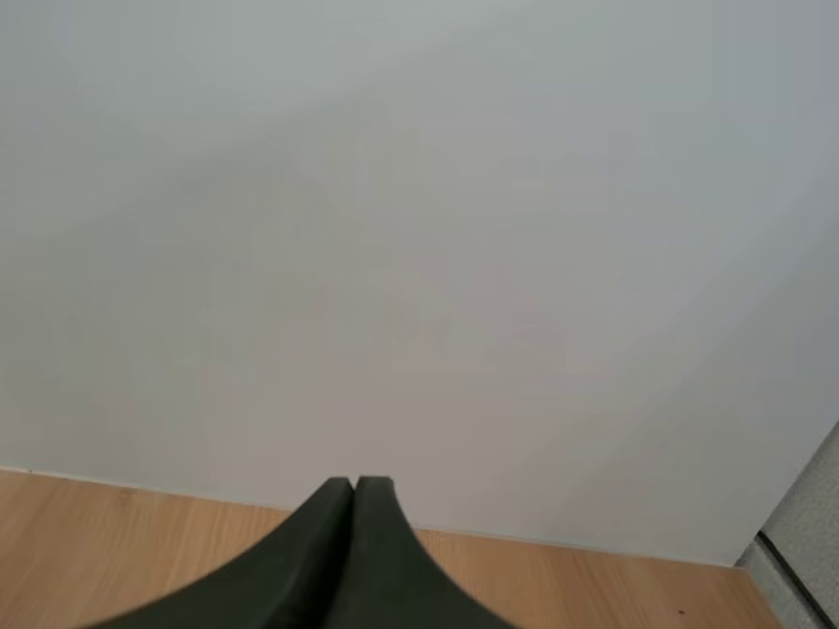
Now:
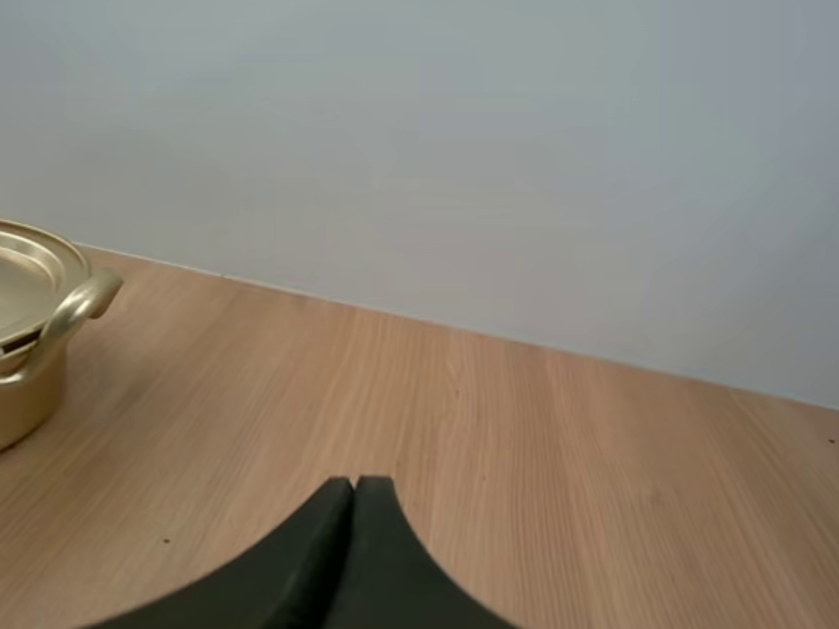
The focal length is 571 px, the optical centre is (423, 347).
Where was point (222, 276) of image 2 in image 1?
[31, 471]
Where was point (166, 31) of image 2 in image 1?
out of view
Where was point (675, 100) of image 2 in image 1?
[512, 306]
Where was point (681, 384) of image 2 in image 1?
[539, 556]
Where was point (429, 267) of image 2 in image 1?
[269, 457]
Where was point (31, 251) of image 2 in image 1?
out of view
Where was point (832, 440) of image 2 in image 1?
[681, 608]
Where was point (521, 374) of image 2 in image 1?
hidden
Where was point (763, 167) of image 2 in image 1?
[603, 364]
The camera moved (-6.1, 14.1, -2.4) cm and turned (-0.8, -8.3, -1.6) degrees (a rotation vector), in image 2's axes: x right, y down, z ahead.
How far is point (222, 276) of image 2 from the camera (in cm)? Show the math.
In image 1: (31, 471)
Lens distortion: small
With the camera's turn undone = (31, 471) rotated by (0.8, 8.3, 1.6) degrees = (140, 444)
Disparity in y = 444 - 276 = 168 px
Pixels from centre = 444 - 347 = 97 px
Depth = (focal length · move down - pixels from centre · move ahead) / disparity = (571 · 14.1 - 97 · (-2.4)) / 168 = (8051.1 - (-232.8)) / 168 = 8283.9 / 168 = 49.3 cm
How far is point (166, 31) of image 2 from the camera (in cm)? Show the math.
In image 1: out of view, so can't triangulate
Depth by eye ≈ 39.6 cm
